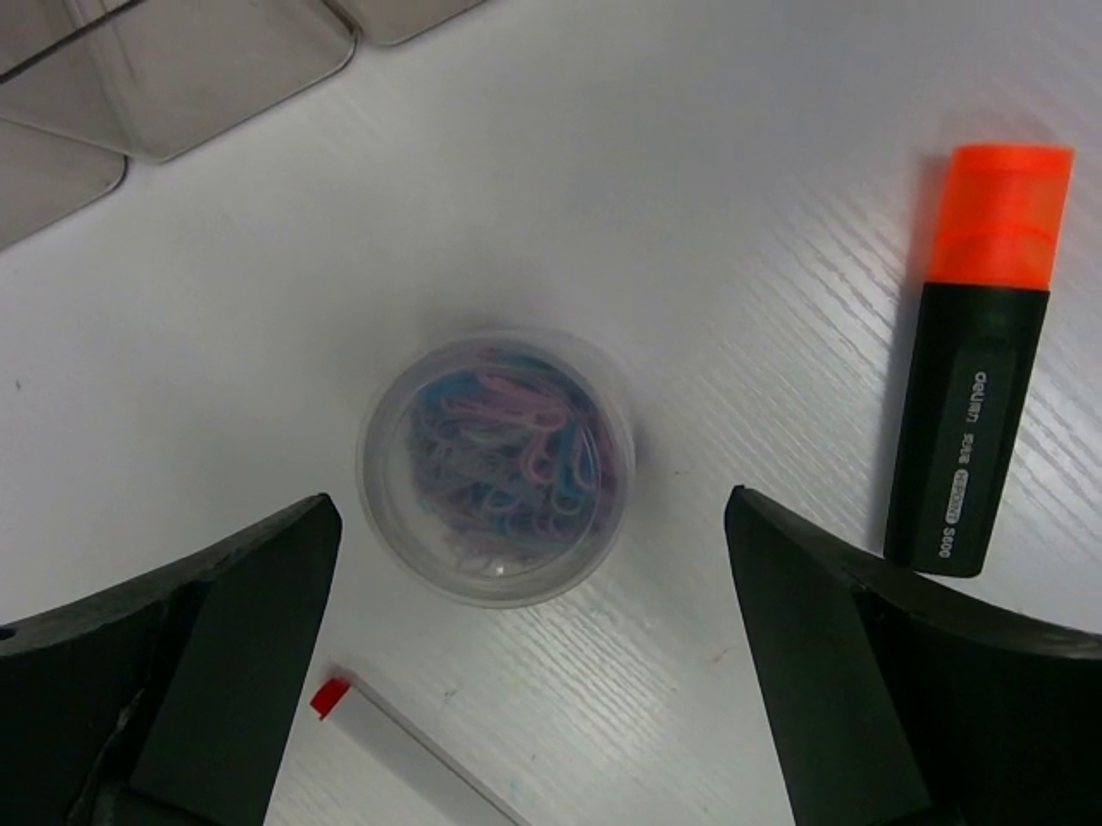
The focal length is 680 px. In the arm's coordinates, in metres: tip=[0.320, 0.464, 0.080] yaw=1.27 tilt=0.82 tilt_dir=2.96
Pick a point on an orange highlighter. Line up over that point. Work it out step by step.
Orange highlighter: at (985, 293)
Going straight down, the gripper lands at: (531, 504)
Error right in the image ≈ 0.103 m
Error up in the image ≈ 0.046 m
Image right, in the arm's axes = (cos(yaw), sin(yaw)) = (cos(1.27), sin(1.27)) = (0.296, 0.955)
Image up, in the arm's axes = (-sin(yaw), cos(yaw)) = (-0.955, 0.296)
Move = error right × image right + error up × image up = 0.103 × (0.296, 0.955) + 0.046 × (-0.955, 0.296) = (-0.013, 0.112) m
Goal = tip + move = (0.320, 0.464) + (-0.013, 0.112) = (0.307, 0.576) m
Length of the move = √((-0.013)² + 0.112²) = 0.113 m
Lined up before the move (within 0.02 m)? 0.113 ≥ 0.02, so no
